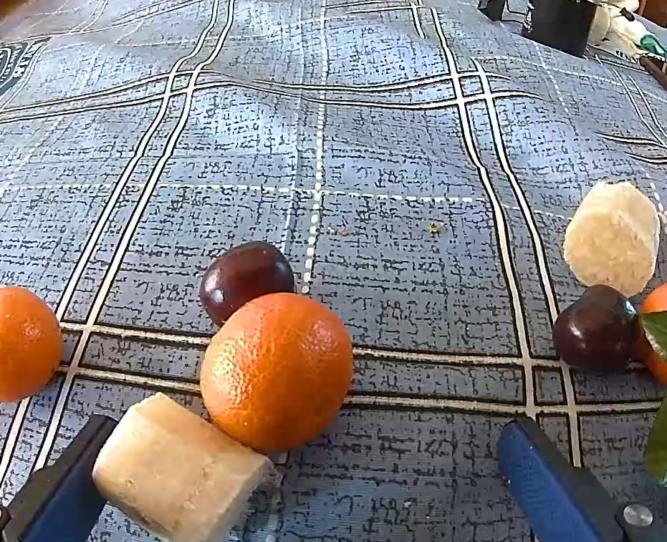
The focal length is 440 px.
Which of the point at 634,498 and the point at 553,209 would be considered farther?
the point at 553,209

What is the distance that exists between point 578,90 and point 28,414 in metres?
0.327

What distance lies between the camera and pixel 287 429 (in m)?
0.089

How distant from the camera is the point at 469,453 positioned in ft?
0.350

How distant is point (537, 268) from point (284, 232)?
0.092 meters

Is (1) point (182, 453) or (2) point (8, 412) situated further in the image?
(2) point (8, 412)

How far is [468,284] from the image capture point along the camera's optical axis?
5.58 inches

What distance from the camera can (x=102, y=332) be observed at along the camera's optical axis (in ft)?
0.410

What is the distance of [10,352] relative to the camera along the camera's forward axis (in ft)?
0.311

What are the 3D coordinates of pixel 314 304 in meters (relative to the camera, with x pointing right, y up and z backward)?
(-0.004, -0.007, -0.097)

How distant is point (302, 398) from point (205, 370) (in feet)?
0.073

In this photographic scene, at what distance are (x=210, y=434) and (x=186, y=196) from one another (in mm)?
106

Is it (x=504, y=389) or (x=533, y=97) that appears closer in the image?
(x=504, y=389)

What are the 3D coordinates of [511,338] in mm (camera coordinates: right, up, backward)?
(56, -21, -130)

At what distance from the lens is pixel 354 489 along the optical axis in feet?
0.329

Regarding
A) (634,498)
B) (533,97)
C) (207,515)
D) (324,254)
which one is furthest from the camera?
(533,97)

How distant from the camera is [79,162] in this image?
17.9 cm

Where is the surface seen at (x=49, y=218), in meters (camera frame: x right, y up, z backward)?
(-0.119, 0.024, -0.156)

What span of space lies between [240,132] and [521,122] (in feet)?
0.432

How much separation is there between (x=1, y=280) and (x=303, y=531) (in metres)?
0.142

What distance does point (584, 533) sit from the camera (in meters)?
0.061

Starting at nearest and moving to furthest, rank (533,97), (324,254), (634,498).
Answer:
(634,498), (324,254), (533,97)

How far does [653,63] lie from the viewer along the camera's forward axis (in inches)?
11.76
